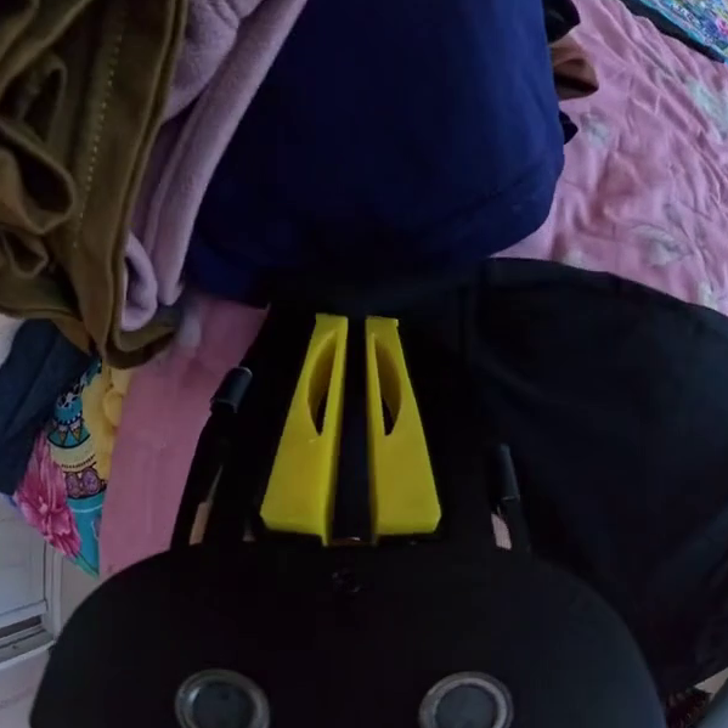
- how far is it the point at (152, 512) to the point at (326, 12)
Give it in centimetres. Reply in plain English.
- Roughly 27.1cm.
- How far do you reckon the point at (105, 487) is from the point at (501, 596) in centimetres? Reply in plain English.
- Just about 26.5cm.
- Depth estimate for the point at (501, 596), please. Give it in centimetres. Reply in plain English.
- The point at (501, 596) sits about 4.9cm away.
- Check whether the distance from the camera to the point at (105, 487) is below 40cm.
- Yes
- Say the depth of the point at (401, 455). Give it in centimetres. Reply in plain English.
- Around 7.6cm.
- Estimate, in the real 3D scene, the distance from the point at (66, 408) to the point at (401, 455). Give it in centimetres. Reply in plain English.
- 28.5cm
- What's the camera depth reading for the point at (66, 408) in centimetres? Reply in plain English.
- It's 21.6cm away.
